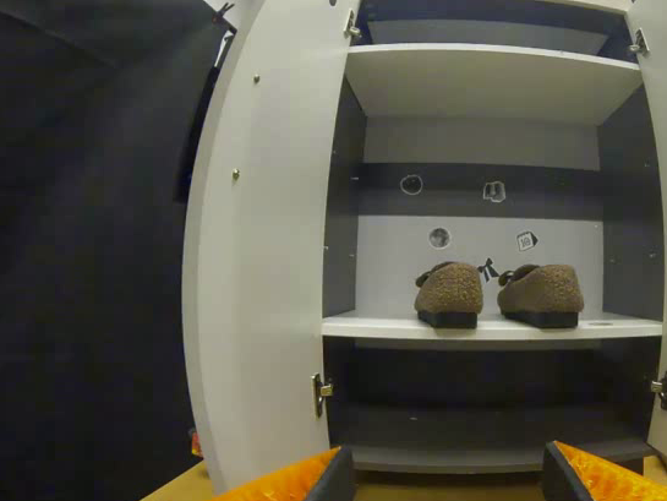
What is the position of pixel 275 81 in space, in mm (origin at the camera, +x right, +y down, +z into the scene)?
(-64, -171, 328)

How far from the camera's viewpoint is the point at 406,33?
2.165 feet

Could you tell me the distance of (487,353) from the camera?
61.5cm

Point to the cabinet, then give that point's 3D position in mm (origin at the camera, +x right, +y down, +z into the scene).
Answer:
(492, 91), at (249, -319, 584)

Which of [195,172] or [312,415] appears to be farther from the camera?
[312,415]

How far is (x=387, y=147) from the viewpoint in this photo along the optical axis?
2.459 feet

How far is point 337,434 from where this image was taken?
494 mm

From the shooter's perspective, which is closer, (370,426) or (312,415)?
(312,415)

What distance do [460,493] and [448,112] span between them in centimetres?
75.6

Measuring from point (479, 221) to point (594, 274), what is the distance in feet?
0.841

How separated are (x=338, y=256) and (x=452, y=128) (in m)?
0.367

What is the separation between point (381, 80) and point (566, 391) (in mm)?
707

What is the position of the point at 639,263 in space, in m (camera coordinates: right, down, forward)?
(0.456, 0.016, 0.459)

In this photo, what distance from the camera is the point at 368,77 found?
60.7cm

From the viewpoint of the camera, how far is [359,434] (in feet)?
1.674

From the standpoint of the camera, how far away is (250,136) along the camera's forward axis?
300mm

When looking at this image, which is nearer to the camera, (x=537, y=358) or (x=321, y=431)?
(x=321, y=431)

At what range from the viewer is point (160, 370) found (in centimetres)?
88.5
